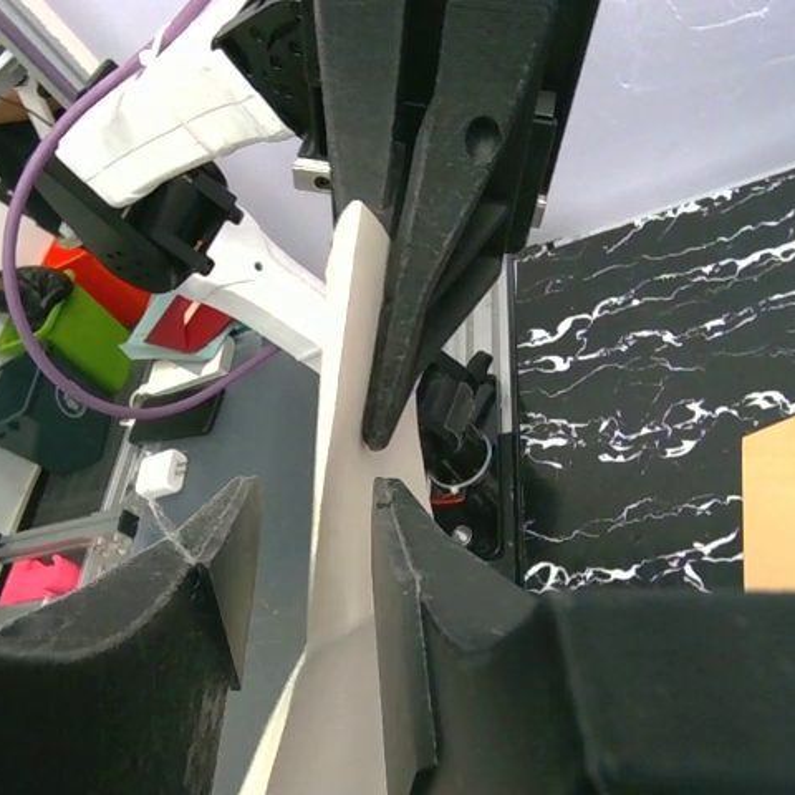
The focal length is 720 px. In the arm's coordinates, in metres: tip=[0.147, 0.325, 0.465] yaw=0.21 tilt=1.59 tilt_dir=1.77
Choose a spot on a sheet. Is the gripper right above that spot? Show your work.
Sheet: at (350, 381)
Where the gripper would land: (327, 504)
Offset right in the image ≈ 0.009 m
Offset up in the image ≈ 0.028 m
Image right, in the arm's axes = (cos(yaw), sin(yaw)) = (cos(0.21), sin(0.21)) = (0.978, 0.208)
Image up, in the arm's axes = (-sin(yaw), cos(yaw)) = (-0.208, 0.978)
Move = offset right × image right + offset up × image up = 0.009 × (0.978, 0.208) + 0.028 × (-0.208, 0.978) = (0.003, 0.029) m
Goal = tip + move = (0.147, 0.325) + (0.003, 0.029) = (0.150, 0.354) m
Length of the move = √(0.003² + 0.029²) = 0.029 m
Lined up (within 0.02 m)? 0.029 ≥ 0.02, so no
